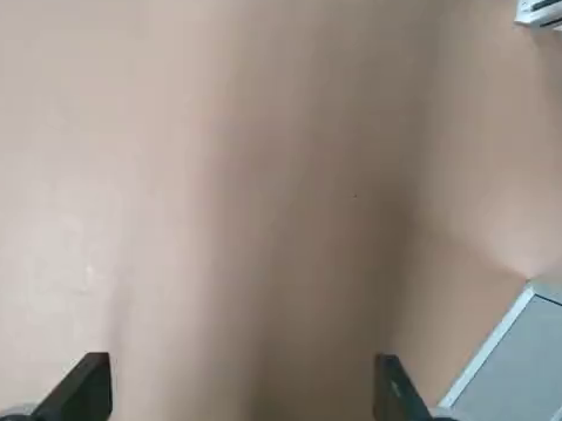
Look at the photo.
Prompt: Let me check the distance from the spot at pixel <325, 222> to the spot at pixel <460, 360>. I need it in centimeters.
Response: 30.3

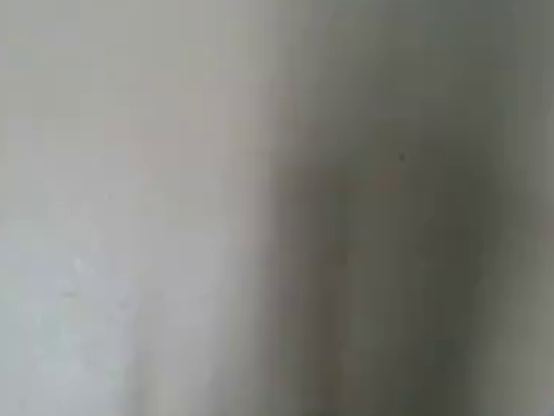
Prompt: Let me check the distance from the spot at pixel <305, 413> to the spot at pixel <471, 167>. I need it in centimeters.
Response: 31.2

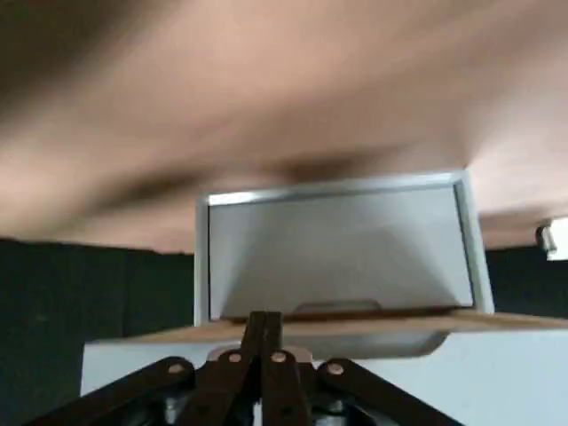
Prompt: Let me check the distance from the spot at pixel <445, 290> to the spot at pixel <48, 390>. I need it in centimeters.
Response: 88.8

